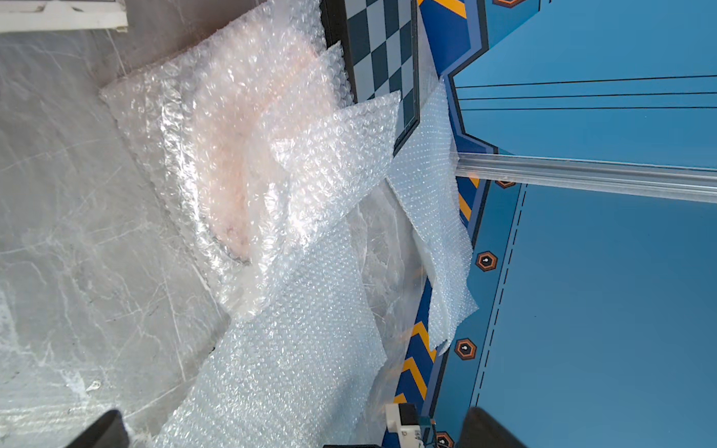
the spot at pixel [422, 321]-the spot at pixel [331, 46] closer to camera = the spot at pixel [331, 46]
the spot at pixel [49, 387]-the spot at pixel [552, 15] closer to camera = the spot at pixel [49, 387]
the spot at pixel [372, 166]-the spot at pixel [303, 327] closer to camera = the spot at pixel [372, 166]
point-to-point distance the spot at pixel [552, 15]–the spot at pixel [372, 166] = 38 cm
